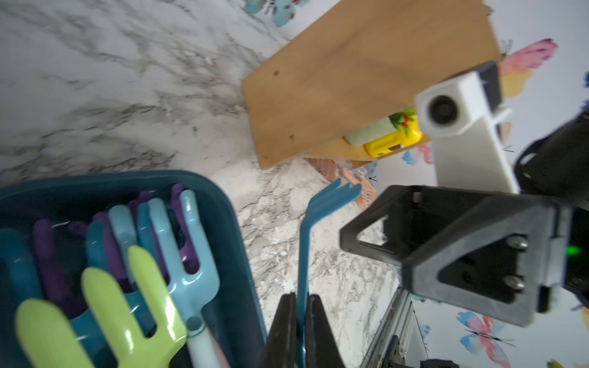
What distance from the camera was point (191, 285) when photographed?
0.613 feet

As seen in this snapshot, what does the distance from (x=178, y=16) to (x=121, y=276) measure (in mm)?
324

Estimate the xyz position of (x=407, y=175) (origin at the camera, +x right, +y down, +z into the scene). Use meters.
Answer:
(0.371, -0.036, 0.693)

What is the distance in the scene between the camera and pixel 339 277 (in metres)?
0.441

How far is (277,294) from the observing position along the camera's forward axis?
308 millimetres

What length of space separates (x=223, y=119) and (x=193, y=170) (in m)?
0.093

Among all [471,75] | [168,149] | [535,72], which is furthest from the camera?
[535,72]

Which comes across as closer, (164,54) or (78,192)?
(78,192)

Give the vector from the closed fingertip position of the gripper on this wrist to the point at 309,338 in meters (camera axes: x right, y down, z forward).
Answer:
(0.004, -0.005, -0.029)

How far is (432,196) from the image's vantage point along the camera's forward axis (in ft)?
0.500

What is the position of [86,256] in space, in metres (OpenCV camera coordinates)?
(-0.172, 0.052, 0.167)

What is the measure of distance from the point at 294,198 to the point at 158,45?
0.936ft

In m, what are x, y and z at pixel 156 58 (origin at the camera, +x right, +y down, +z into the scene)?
(-0.174, -0.149, 0.255)

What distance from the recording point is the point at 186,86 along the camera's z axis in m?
0.277

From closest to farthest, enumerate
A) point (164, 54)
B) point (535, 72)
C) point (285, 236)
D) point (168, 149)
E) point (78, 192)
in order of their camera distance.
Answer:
point (78, 192), point (168, 149), point (164, 54), point (285, 236), point (535, 72)

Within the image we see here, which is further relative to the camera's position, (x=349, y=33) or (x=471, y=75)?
(x=349, y=33)

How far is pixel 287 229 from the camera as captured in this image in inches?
14.05

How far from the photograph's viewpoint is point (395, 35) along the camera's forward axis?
0.723ft

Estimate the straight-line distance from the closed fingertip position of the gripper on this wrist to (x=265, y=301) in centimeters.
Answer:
22.2

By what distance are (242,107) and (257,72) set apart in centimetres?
5.7

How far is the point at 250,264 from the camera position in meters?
0.286

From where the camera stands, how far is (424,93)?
0.130 meters

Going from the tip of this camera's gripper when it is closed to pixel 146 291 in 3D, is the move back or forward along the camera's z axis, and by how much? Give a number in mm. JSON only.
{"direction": "forward", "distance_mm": 56}

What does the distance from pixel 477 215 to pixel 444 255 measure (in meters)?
0.029

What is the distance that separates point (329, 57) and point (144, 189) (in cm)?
24.6

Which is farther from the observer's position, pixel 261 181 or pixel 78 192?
pixel 261 181

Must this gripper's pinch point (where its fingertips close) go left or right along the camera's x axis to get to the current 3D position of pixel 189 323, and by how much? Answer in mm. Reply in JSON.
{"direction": "left", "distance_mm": 93}
